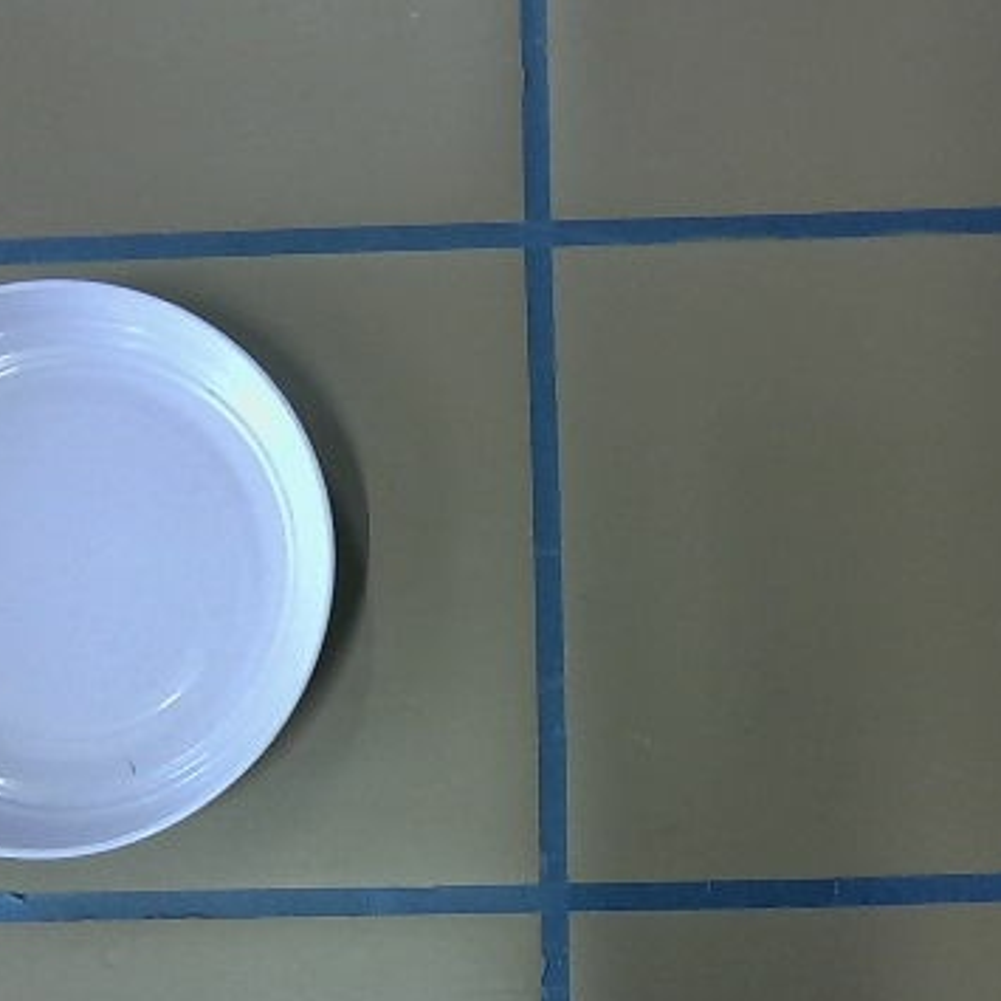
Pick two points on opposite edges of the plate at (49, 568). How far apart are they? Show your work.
Actual size: about 19.7 cm
Edge pixels: (47, 283), (47, 855)
Size in pixels = 855 - 283 = 572 px
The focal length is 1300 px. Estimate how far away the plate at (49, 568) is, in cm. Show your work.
Depth = focal length * actual size / size in pixels = 1300 * 19.7 / 572 = 44.8 cm
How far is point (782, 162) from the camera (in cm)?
47.2
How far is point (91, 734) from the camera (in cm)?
45.9
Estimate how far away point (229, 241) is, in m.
0.476
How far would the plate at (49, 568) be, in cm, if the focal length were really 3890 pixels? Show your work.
Depth = focal length * actual size / size in pixels = 3890 * 19.7 / 572 = 134.0 cm
